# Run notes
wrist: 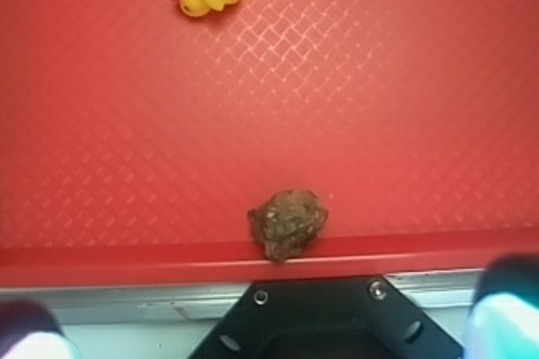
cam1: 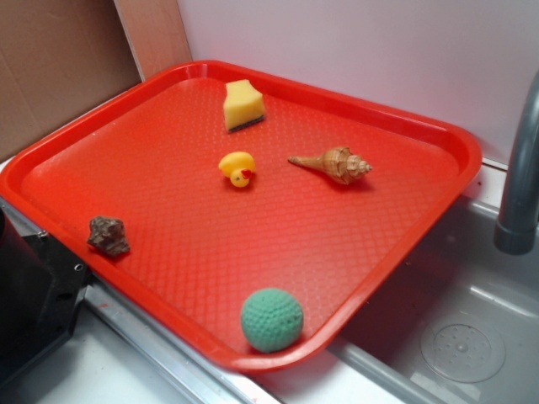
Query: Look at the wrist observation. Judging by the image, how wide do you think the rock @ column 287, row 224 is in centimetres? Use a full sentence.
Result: From the image, the width of the rock @ column 287, row 224 is estimated at 3.6 cm.
